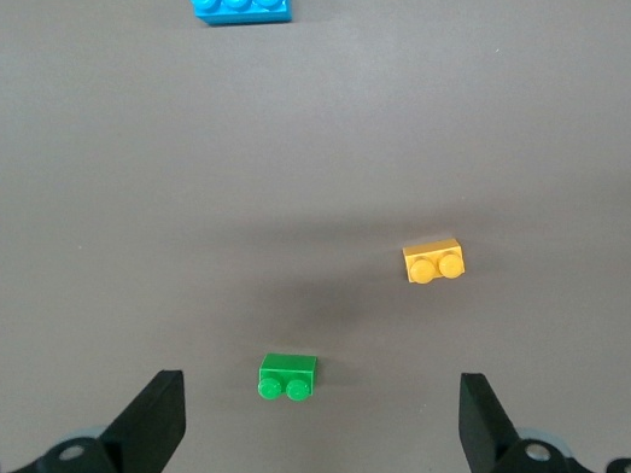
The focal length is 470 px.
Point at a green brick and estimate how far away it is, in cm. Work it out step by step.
Location: (286, 377)
Edge pixels: (259, 376), (315, 378)
Apparent size = √((315 - 259)² + (378 - 376)²) = 56 px
True size ≈ 6.6 cm
Distance = focal length × true size / apparent size = 470 × 6.6 / 56 = 55.4 cm
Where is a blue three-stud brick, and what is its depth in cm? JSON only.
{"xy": [240, 0], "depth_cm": 46.2}
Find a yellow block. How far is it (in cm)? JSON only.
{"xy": [433, 263], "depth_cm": 50.8}
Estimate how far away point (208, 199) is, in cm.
54.2
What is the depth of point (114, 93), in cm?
52.2
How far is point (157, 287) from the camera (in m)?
0.56
